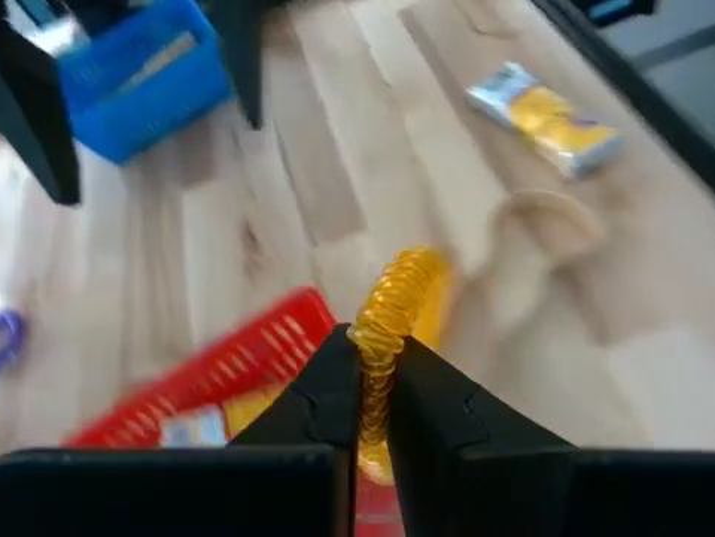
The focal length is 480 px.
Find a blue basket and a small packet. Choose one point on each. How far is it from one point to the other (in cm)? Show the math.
Blue basket: at (122, 118), depth: about 40.2 cm
Small packet: at (577, 142), depth: about 28.0 cm
Offset across the image: about 32.1 cm
Depth offset = 40.2 - 28.0 = 12.2 cm
Distance = sqrt(offset across the image^2 + depth offset^2) = sqrt(32.1^2 + 12.2^2) = 34.3 cm
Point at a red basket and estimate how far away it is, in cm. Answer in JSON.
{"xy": [258, 357], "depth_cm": 25.6}
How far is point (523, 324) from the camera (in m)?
0.258
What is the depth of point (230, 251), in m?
0.345
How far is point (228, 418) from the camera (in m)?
0.242
